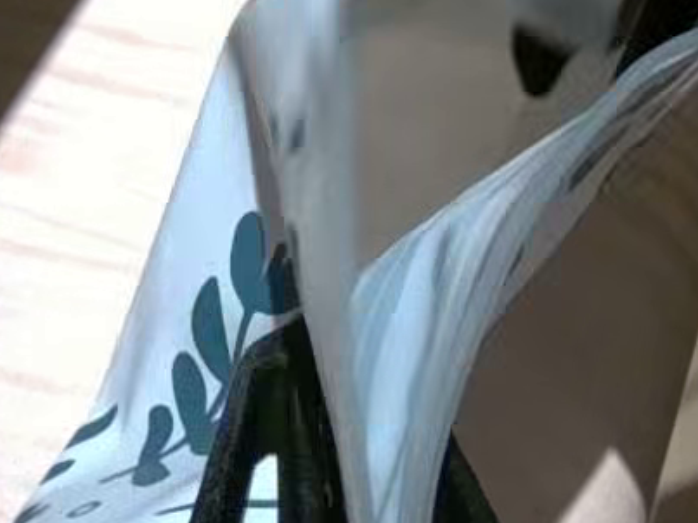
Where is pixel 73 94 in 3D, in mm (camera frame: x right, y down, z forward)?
(-83, -50, 340)

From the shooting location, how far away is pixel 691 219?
1.098 ft

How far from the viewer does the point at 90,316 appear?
300mm

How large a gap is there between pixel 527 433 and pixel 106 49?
17.3cm

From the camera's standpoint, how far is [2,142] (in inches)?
12.91

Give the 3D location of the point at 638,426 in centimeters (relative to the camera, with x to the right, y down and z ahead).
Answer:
(7.5, 4.4, 29.9)

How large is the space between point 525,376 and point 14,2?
197mm

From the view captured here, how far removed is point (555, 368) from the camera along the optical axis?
30.1 cm

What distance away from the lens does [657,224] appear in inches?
12.99

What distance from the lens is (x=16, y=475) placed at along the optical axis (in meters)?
0.273

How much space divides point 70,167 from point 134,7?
0.208 ft

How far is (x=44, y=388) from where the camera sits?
0.942ft

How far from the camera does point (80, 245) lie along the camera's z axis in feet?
1.022

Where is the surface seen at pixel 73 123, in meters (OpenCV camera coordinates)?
(-0.082, -0.040, 0.333)

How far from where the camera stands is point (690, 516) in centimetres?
105.1
